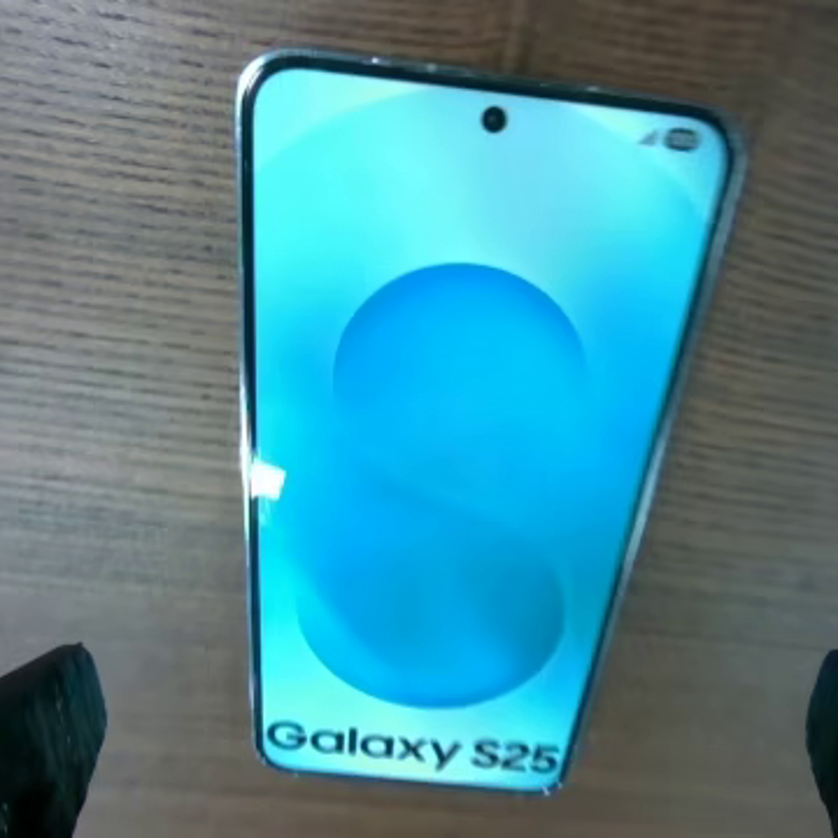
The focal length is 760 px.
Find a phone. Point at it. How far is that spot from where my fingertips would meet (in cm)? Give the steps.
Where the fingertips would meet: at (459, 688), depth ≈ 9.5 cm
Phone: at (489, 212), depth ≈ 10.8 cm
Ahead = object depth - fingertip depth = 10.8 - 9.5 = 1.3 cm
Right of the fingertips ≈ 0.4 cm
Down from the fingertips ≈ -6.4 cm
Distance = sqrt(ahead^2 + right^2 + down^2) = sqrt(1.3^2 + 0.4^2 + (-6.4)^2) = 6.5 cm
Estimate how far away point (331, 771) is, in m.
0.17
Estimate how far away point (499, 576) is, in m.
0.14
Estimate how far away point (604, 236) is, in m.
0.11
